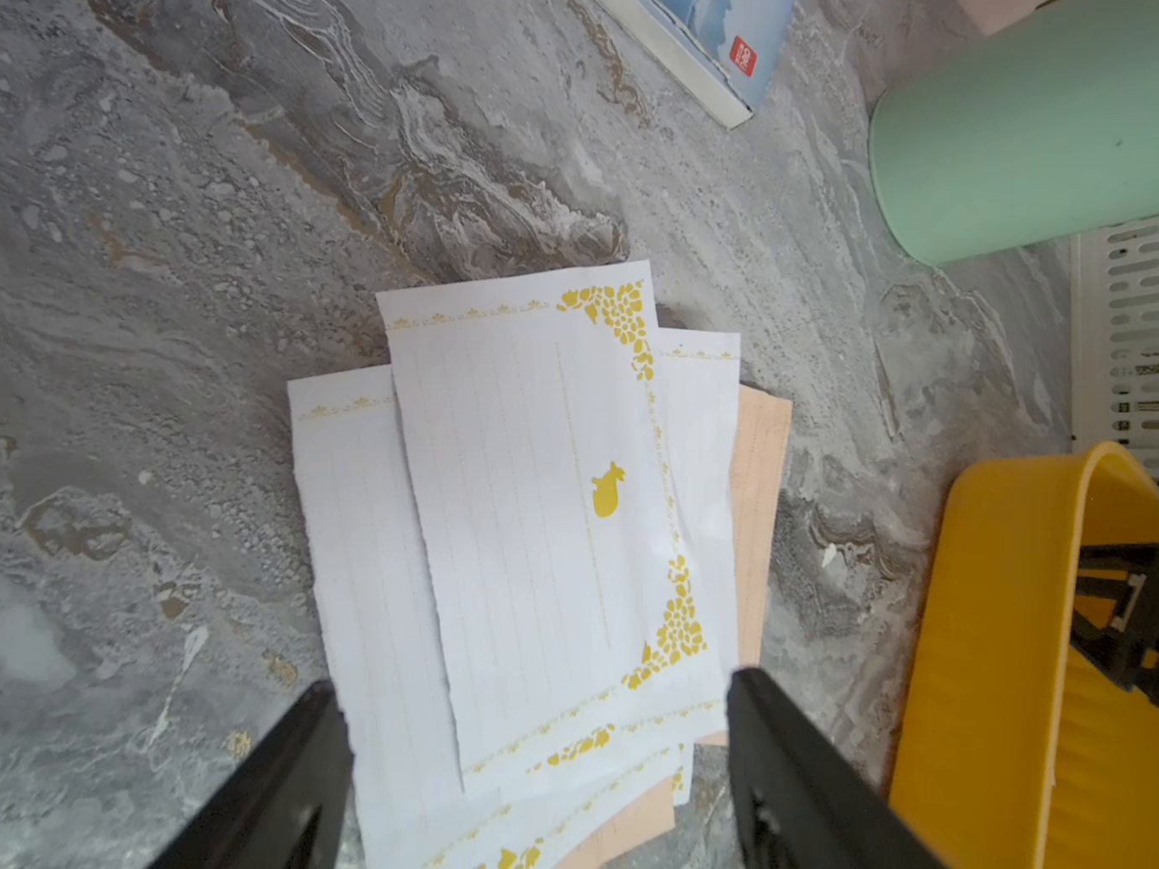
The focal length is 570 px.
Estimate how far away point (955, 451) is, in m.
0.331
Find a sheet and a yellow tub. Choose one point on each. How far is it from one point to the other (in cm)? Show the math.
Sheet: at (583, 669), depth ≈ 19.6 cm
Yellow tub: at (1047, 772), depth ≈ 22.1 cm
Offset in the image plane ≈ 19.0 cm
Depth offset = 22.1 − 19.6 = 2.5 cm
Total distance = √(offset in the image plane² + depth offset²) = √(19.0² + 2.5²) = 19.2 cm
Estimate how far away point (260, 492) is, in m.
0.163
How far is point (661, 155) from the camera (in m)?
0.245
